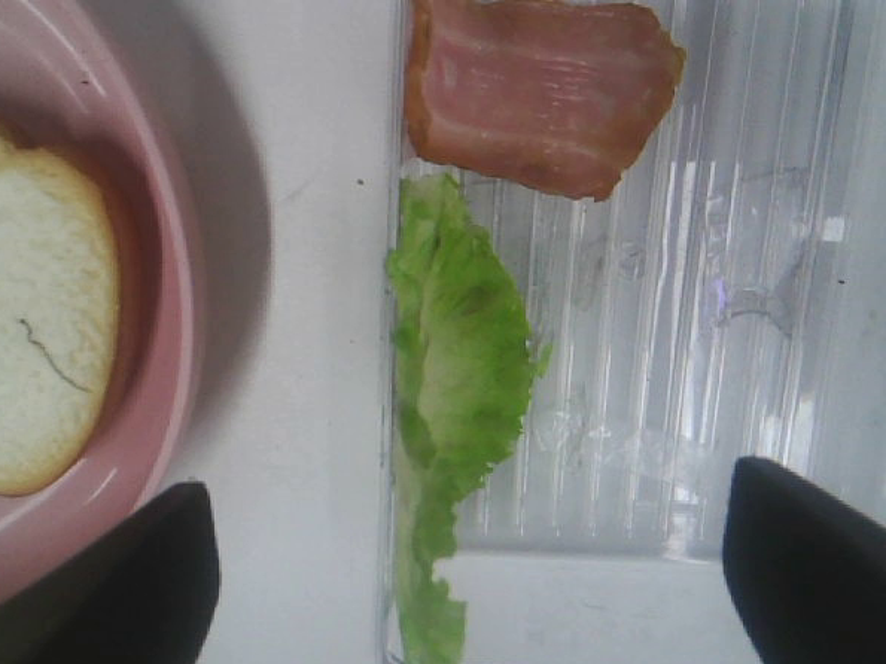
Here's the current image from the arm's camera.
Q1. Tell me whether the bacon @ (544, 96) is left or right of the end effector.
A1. right

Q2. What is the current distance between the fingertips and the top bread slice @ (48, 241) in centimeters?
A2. around 12.8 centimeters

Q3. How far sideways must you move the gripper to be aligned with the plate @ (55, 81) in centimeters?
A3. left: 9.8 centimeters

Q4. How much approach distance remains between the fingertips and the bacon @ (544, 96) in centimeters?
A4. around 10.2 centimeters

